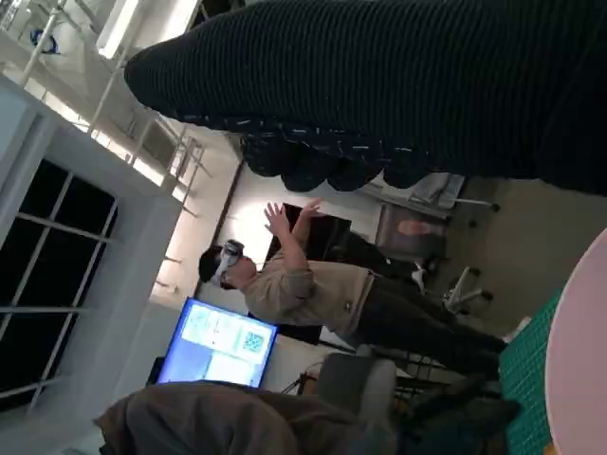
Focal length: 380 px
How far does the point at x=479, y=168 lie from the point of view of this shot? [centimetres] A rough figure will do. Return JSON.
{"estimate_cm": 7}
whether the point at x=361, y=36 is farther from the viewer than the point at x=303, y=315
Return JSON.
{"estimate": false}
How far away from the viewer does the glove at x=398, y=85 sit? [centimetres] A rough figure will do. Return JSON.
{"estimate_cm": 7}
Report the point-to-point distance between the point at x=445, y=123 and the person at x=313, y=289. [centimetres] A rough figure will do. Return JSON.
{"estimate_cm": 135}
